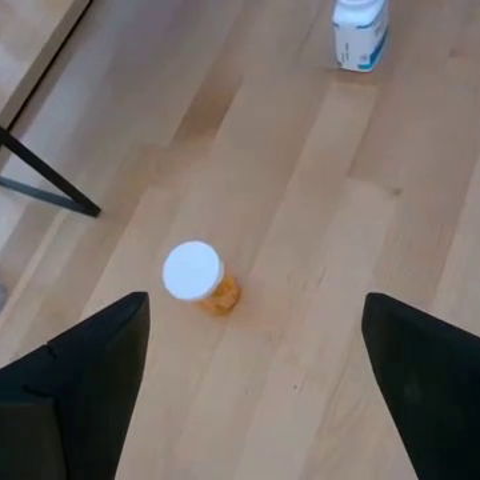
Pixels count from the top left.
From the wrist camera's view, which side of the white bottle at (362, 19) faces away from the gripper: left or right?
Right.
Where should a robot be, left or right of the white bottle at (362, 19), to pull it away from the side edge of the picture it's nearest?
Left.
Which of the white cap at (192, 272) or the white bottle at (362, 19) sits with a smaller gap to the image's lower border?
The white cap.
